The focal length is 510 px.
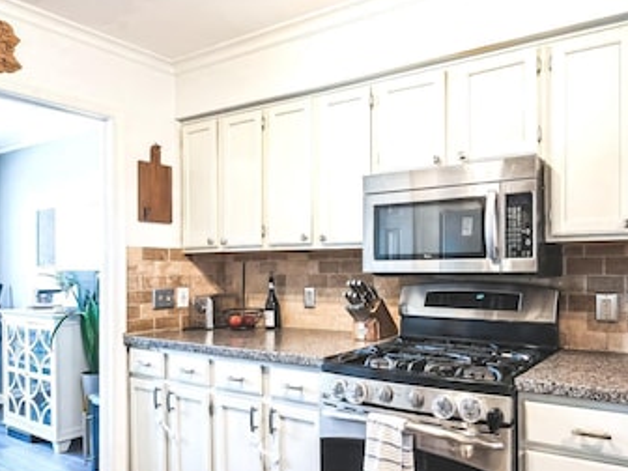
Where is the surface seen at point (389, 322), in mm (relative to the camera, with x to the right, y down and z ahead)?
(421, 472, 2674)

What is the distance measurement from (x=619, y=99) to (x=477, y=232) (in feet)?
2.40

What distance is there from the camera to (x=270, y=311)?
3193mm

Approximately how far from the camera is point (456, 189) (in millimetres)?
2067

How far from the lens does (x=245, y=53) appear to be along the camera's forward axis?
121 inches

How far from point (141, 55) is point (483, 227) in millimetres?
2347

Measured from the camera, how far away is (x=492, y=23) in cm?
206

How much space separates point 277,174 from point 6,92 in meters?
1.29

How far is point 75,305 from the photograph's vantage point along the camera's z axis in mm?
4505

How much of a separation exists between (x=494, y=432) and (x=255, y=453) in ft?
4.11

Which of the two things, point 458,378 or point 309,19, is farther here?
point 309,19

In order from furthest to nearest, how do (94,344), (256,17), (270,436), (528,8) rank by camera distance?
(94,344) → (256,17) → (270,436) → (528,8)

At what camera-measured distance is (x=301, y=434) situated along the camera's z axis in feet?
7.25

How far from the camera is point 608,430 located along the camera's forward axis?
1369 mm

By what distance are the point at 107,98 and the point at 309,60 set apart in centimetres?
119

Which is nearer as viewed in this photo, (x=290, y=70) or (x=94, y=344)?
(x=290, y=70)

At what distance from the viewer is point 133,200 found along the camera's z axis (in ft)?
10.6

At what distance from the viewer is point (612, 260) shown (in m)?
1.96

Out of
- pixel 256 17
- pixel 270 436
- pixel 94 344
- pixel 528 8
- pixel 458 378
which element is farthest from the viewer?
pixel 94 344

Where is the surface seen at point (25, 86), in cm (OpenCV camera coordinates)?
(-134, -71, 289)

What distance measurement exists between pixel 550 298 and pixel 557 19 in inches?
44.7

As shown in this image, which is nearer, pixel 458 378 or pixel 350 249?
pixel 458 378

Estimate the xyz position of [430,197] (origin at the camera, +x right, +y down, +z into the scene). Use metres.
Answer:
(0.52, -0.17, 2.16)
